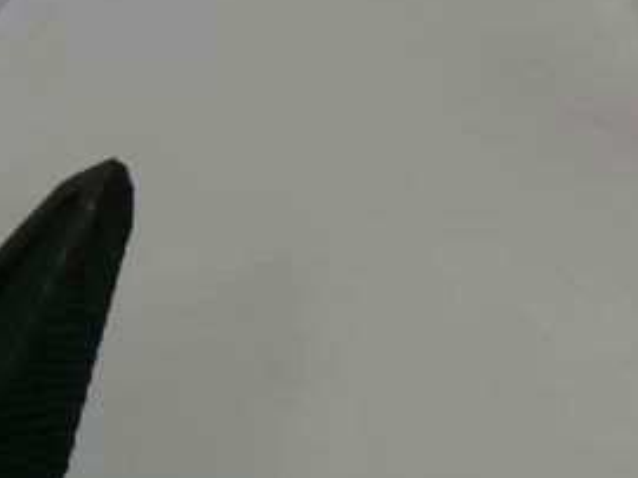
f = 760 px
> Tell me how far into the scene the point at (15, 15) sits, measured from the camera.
About 50 centimeters.
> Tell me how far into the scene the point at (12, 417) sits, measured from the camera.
About 8 centimeters.
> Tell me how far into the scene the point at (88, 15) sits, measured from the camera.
About 50 centimeters.
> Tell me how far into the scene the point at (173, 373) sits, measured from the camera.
About 29 centimeters.
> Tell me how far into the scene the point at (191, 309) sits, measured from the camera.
About 31 centimeters.
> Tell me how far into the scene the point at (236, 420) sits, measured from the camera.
About 27 centimeters.
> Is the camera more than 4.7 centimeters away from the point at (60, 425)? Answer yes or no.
Yes.
